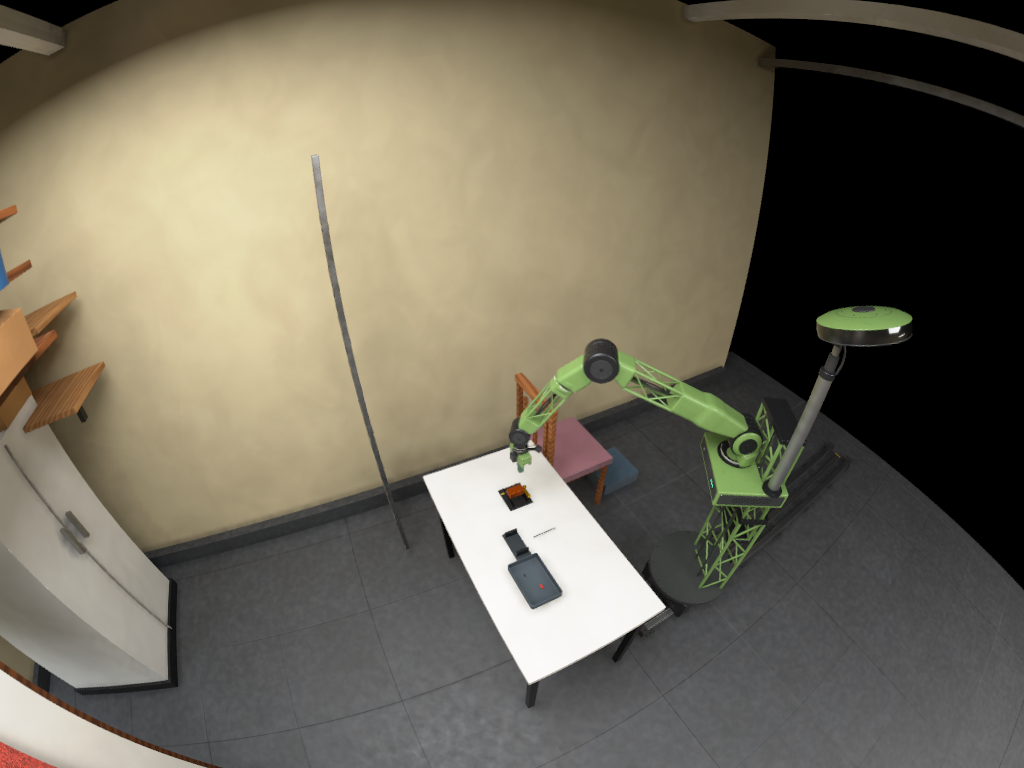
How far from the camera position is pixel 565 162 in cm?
218.2

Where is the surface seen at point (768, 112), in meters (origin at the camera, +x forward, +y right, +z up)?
(2.596, 2.171, 2.298)

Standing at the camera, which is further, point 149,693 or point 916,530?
point 916,530

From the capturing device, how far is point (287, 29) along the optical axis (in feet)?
3.947

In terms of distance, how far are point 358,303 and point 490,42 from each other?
1533 mm

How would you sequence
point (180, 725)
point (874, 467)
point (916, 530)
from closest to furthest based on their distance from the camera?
1. point (180, 725)
2. point (916, 530)
3. point (874, 467)

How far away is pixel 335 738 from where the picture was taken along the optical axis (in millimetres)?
1462

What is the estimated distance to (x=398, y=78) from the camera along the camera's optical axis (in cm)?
156.7

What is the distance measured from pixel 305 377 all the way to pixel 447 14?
2.046m

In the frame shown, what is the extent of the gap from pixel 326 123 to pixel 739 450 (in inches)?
89.09

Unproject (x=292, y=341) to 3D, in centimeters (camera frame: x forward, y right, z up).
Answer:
(201.9, -115.8, 22.4)

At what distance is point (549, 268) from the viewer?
2.522m

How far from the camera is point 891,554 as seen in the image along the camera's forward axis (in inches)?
82.55

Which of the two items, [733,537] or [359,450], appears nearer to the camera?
[733,537]

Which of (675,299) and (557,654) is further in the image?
(675,299)

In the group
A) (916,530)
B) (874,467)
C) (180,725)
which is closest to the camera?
(180,725)

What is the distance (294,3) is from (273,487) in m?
2.731

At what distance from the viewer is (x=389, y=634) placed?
200.6 cm

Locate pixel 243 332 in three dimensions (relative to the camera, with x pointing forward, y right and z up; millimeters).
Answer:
(1859, -1378, 264)

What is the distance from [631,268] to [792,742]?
3159 mm

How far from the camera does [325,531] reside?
101.38 inches

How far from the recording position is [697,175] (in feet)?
8.654

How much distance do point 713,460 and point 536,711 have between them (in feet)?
4.899
